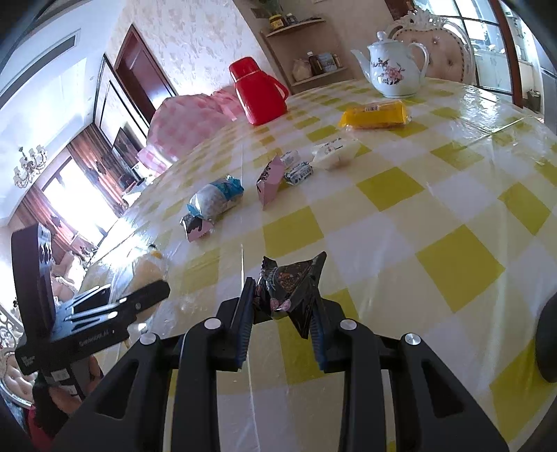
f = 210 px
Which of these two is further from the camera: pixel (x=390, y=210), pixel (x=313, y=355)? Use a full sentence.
Depth comparison of pixel (x=390, y=210) and pixel (x=313, y=355): the farther is pixel (x=390, y=210).
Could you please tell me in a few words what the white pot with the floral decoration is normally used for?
Brewing and serving tea
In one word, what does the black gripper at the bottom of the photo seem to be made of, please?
Plastic
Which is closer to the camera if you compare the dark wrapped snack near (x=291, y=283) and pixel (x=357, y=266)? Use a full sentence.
The dark wrapped snack near (x=291, y=283) and pixel (x=357, y=266) differ in depth, and the closer of them is the dark wrapped snack near (x=291, y=283).
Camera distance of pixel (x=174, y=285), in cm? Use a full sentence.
Relative to the camera, pixel (x=174, y=285) sits at a depth of 23.4 cm.
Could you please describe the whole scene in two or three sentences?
A black gripper reaches over a long table covered with a yellow and white checkered surface, with a small dark shiny item at its fingertips. Several small packages are scattered across the table, along with a red jug and a white floral pot further back. The room around it has an ornate chair, shelves, a chandelier and a bright window with curtains, and the view appears tilted.
